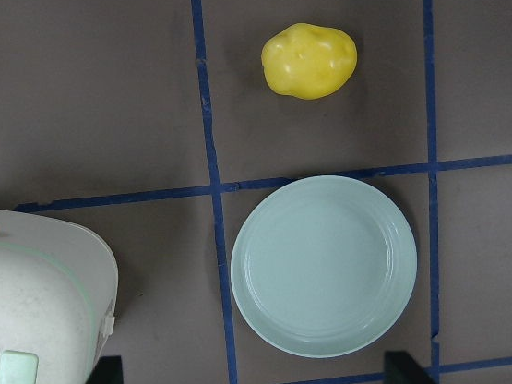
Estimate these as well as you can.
how far forward along the tool axis is the small pale mint-green rounded-rectangle button relative to the finger tips
(1) 49 cm
(2) 25 cm
(3) 98 cm
(4) 13 cm
(4)

Give the up/down error between the gripper's forward axis and the small pale mint-green rounded-rectangle button, measured in the wrist camera view.
(1) down by 6 cm
(2) up by 6 cm
(1)

Work out how far left or right the small pale mint-green rounded-rectangle button is from the claw.
(1) left by 15 cm
(2) right by 15 cm
(1)

